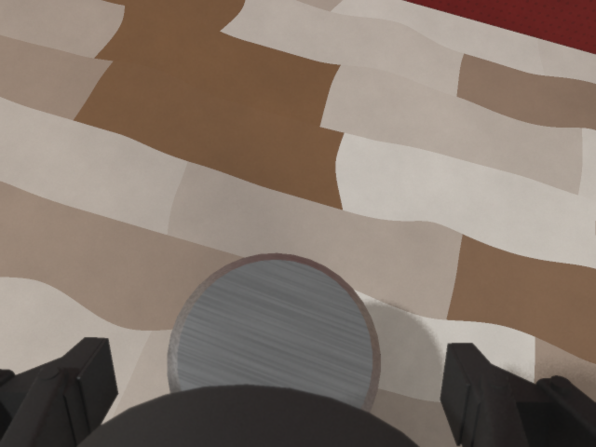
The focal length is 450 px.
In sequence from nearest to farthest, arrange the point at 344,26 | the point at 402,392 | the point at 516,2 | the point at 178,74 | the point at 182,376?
the point at 182,376, the point at 402,392, the point at 178,74, the point at 344,26, the point at 516,2

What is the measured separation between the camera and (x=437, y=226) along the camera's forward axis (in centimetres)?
30.4

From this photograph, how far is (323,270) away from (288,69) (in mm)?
221

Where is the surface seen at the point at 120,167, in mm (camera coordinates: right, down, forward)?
(-116, -37, 297)

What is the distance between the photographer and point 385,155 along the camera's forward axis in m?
0.32

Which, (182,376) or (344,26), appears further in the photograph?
(344,26)

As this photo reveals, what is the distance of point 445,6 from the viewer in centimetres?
58.6

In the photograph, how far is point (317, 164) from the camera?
313mm

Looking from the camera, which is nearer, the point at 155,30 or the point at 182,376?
the point at 182,376

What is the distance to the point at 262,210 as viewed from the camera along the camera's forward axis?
29.5 centimetres

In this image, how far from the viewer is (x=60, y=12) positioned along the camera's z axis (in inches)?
13.51

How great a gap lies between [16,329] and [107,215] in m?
0.08

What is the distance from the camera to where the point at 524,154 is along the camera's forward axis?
0.34 meters

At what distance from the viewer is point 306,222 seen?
29.5 cm

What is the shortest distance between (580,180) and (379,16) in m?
0.20

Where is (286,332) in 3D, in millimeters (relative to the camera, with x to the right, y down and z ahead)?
(-4, 38, 157)

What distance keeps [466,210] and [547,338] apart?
94mm
